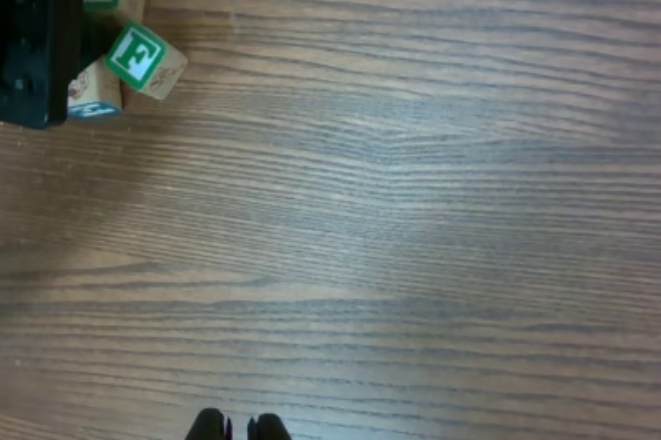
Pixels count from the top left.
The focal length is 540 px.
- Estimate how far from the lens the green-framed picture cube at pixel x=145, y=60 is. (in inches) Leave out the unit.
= 12
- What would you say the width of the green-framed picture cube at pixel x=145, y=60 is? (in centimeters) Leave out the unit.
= 4
